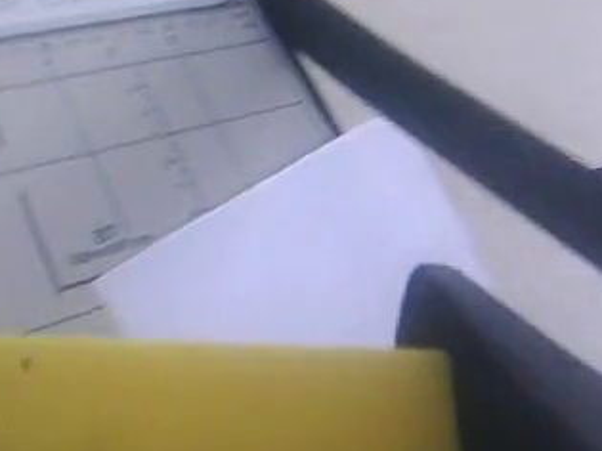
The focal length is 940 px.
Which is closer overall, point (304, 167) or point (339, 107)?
point (304, 167)

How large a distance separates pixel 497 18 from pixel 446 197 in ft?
0.435

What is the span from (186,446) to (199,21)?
0.272m

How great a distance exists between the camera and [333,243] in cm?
32.6

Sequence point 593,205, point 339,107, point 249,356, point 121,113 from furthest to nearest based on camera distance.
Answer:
point 339,107
point 121,113
point 593,205
point 249,356

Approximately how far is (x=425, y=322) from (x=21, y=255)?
0.575ft

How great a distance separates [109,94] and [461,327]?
0.735ft

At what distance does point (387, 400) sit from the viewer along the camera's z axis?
10.6 cm

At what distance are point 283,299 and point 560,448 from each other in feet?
0.715

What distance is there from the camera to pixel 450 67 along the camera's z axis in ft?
1.479

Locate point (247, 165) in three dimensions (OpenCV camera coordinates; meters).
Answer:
(-0.018, -0.021, 0.325)

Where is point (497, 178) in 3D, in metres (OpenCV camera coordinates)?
(0.060, -0.015, 0.299)

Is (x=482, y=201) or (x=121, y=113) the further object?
(x=482, y=201)

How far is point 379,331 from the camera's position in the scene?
0.323 metres

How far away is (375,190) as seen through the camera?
1.155 feet

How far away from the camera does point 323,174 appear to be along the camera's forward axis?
13.28 inches

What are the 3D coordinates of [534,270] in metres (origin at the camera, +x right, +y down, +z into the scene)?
(0.092, 0.017, 0.401)

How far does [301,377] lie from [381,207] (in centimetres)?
26.5

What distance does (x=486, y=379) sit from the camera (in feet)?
0.347

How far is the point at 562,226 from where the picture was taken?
285 millimetres

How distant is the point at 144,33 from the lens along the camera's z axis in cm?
33.5

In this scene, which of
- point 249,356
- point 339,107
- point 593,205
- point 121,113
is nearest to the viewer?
point 249,356
